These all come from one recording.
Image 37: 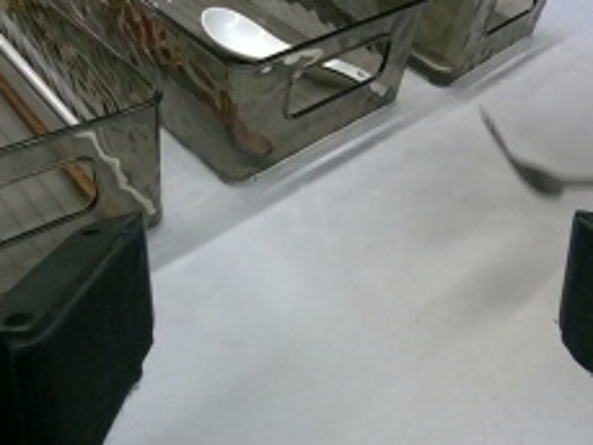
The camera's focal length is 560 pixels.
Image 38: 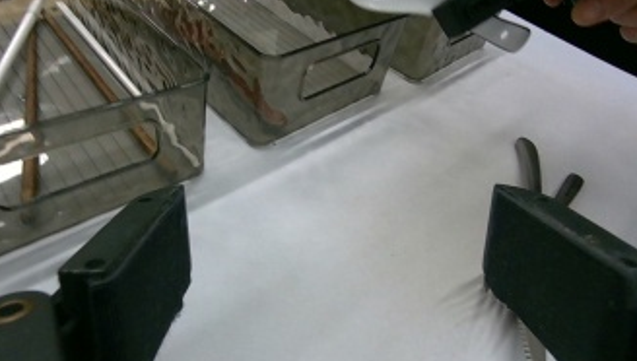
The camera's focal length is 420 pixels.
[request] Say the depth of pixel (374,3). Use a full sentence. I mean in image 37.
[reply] The estimated depth of pixel (374,3) from the camera is 0.364 metres.
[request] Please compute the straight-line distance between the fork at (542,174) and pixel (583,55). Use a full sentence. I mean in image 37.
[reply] The distance from the fork at (542,174) to pixel (583,55) is 0.187 metres.
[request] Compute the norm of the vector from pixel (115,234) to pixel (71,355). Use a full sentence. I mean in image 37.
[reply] The straight-line distance between pixel (115,234) and pixel (71,355) is 0.024 metres.
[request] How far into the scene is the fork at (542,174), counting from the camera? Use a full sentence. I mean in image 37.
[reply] The fork at (542,174) is at a depth of 0.351 metres.
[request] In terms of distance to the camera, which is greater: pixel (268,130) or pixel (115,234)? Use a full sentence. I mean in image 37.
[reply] Measured from the camera, the farther of pixel (268,130) and pixel (115,234) is pixel (268,130).
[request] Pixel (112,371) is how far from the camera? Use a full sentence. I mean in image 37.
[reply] Looking through the camera, pixel (112,371) is about 0.083 metres away.
